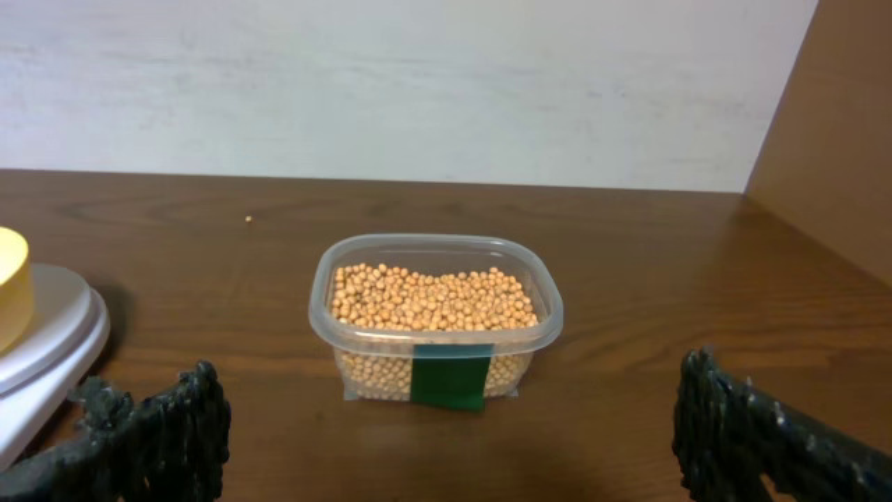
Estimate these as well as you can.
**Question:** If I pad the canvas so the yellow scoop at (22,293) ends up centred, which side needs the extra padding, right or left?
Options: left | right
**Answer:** left

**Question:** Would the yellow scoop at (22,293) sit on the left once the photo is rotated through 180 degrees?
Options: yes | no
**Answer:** no

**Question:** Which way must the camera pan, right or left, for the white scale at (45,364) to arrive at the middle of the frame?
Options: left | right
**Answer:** left

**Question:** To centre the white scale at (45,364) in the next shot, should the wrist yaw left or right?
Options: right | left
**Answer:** left

